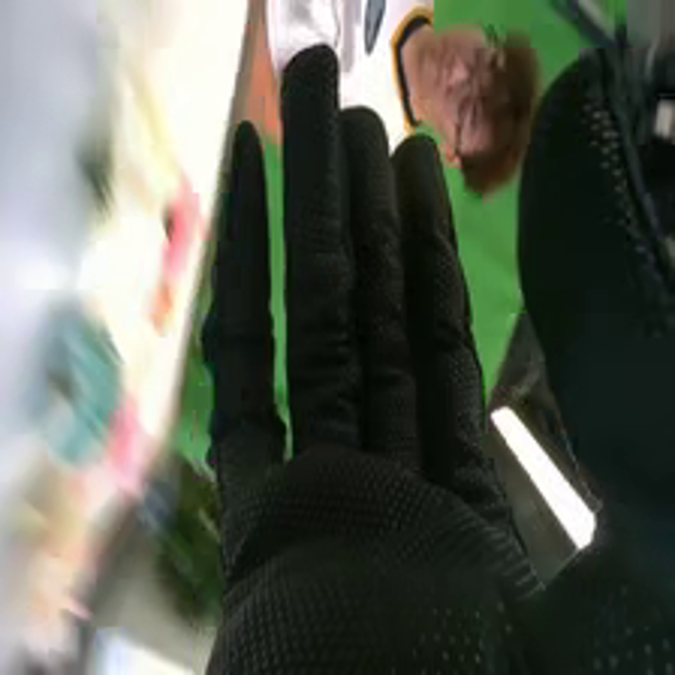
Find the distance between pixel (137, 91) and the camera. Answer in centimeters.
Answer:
18.9cm.
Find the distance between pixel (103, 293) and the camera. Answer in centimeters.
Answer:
20.6cm.
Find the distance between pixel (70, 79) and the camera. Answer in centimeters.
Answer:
14.3cm.
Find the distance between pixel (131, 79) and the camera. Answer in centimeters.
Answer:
18.2cm.
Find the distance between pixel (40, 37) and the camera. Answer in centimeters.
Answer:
12.6cm.
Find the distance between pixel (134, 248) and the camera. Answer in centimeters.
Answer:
22.9cm.
